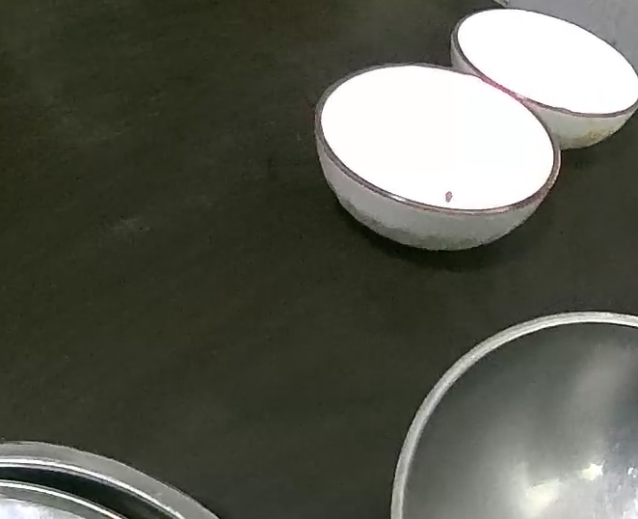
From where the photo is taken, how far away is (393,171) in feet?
0.788

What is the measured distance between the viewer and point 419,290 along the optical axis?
25.3cm

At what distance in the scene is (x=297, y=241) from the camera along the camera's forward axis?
10.47 inches

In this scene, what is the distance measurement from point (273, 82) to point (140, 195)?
95 mm

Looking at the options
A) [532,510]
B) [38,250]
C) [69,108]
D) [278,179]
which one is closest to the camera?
[532,510]

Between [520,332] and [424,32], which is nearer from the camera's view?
[520,332]

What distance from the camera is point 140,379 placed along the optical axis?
8.71 inches

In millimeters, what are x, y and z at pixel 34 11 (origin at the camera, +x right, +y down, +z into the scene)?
(-168, -151, 384)

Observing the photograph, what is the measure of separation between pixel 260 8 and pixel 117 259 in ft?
0.644

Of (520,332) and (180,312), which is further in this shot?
(180,312)

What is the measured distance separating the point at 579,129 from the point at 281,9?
0.609 ft

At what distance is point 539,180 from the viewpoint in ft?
0.794

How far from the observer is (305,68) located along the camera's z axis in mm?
347

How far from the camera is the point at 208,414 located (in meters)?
0.214

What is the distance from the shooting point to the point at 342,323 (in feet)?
0.789

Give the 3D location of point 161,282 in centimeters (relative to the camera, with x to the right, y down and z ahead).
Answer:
(-5.5, 0.6, 24.8)

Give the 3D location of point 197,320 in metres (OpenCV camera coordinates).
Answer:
(-0.041, 0.019, 0.238)

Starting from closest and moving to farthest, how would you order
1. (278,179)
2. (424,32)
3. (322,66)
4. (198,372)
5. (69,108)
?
(198,372), (278,179), (69,108), (322,66), (424,32)

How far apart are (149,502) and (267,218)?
13.3cm

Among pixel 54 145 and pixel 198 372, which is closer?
pixel 198 372

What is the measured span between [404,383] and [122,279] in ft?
0.343

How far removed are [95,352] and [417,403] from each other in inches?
4.16

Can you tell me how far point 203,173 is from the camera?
0.949 ft
